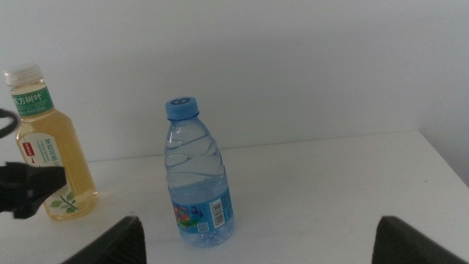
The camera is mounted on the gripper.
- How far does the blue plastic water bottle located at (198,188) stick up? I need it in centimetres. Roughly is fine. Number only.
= 16
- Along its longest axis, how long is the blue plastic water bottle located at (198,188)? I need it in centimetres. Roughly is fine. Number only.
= 17
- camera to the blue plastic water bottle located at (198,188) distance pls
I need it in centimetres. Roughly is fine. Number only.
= 39
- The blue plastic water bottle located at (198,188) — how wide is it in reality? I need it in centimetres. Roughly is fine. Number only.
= 6
